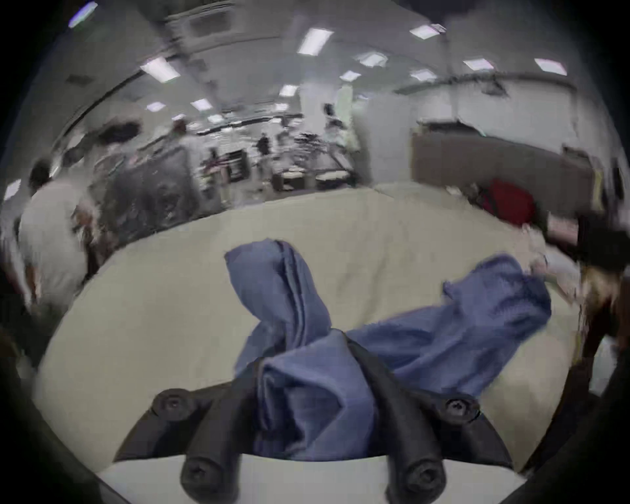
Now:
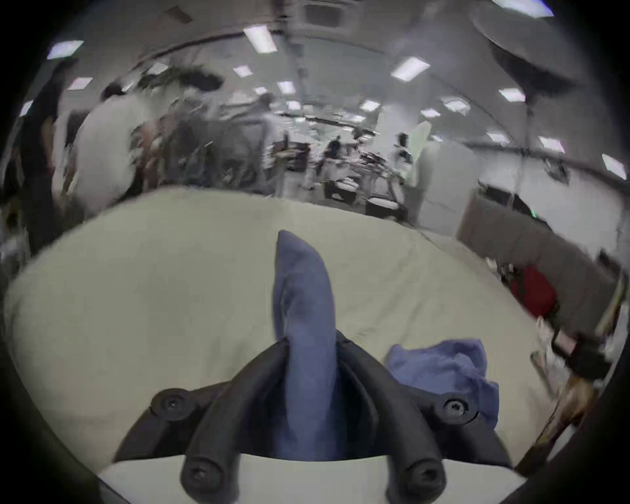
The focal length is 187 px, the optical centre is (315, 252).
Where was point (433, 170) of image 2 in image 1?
[369, 127]
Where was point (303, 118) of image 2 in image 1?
[230, 127]
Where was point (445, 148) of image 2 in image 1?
[374, 103]
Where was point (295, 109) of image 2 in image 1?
[218, 121]
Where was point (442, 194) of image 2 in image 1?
[386, 146]
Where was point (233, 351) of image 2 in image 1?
[197, 382]
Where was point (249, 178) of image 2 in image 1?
[191, 206]
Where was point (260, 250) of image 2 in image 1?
[206, 272]
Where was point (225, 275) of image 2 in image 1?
[178, 311]
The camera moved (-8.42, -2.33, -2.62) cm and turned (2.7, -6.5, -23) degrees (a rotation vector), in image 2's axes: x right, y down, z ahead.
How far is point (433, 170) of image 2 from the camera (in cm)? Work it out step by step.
Same point in image 1: (369, 127)
Lens distortion: too large to triangulate
Estimated depth ≈ 252.7 cm
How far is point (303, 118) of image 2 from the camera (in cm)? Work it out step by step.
Same point in image 1: (230, 127)
Lens distortion: too large to triangulate
Estimated depth ≈ 619.5 cm
